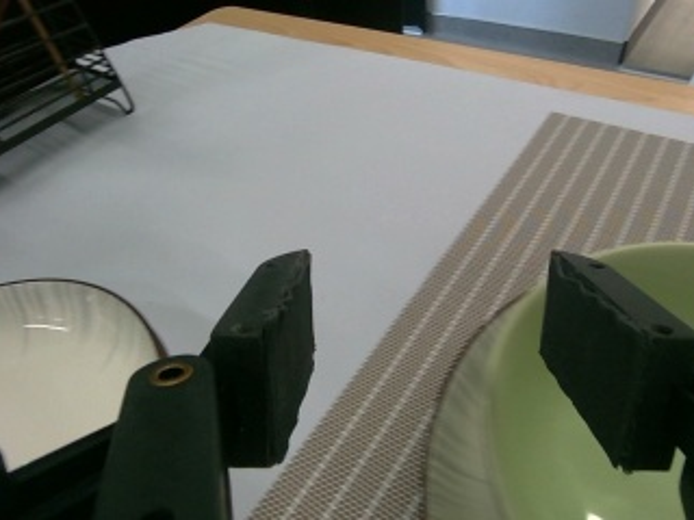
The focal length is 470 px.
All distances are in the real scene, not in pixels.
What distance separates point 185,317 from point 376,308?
0.100 metres

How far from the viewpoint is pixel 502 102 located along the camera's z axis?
33.9 cm

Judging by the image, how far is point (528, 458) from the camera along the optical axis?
5.62 inches

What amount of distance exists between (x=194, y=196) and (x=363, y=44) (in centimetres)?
25.6

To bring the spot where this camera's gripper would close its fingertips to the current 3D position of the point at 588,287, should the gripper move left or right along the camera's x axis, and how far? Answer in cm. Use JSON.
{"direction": "right", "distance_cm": 2.5}

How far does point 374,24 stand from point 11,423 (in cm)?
145.9

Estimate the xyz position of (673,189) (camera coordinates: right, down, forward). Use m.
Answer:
(0.187, -0.040, 0.253)

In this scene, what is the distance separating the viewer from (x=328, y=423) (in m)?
0.199

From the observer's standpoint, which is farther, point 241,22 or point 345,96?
point 241,22

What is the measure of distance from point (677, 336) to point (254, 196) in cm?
27.6

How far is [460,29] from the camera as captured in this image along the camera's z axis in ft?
5.967

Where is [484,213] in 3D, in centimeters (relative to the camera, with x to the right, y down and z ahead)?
(8.0, -2.7, 26.6)

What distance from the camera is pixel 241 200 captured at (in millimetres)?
311

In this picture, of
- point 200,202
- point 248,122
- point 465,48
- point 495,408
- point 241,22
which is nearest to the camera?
point 495,408

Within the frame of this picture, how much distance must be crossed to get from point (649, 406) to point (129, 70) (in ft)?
1.742

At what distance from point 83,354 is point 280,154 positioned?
0.180 m

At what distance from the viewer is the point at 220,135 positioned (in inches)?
14.59

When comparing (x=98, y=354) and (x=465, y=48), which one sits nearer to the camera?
(x=98, y=354)

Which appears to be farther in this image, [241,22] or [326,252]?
[241,22]

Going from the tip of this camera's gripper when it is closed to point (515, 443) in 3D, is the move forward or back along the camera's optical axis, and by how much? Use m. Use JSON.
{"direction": "forward", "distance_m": 0.025}

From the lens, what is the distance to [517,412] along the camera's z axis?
138 millimetres

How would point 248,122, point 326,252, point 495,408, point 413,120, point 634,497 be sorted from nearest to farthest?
point 495,408
point 634,497
point 326,252
point 413,120
point 248,122

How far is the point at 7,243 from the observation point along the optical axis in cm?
32.1

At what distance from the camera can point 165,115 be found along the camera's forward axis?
15.96 inches

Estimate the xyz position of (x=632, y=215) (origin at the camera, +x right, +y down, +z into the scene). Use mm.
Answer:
(157, -24, 246)

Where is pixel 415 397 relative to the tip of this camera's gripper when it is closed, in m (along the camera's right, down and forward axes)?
(0.011, 0.052, 0.088)

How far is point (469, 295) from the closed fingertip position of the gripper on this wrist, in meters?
0.126
